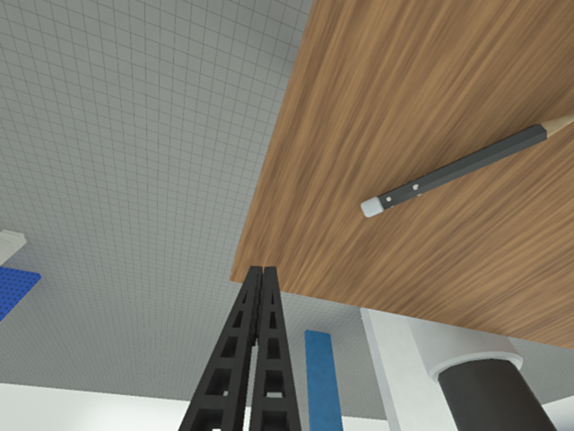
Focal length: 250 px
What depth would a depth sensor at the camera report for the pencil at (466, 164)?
4.8 in.

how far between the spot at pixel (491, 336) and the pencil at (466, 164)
8.7 in.

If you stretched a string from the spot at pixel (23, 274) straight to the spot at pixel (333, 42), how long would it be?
94.2 in.

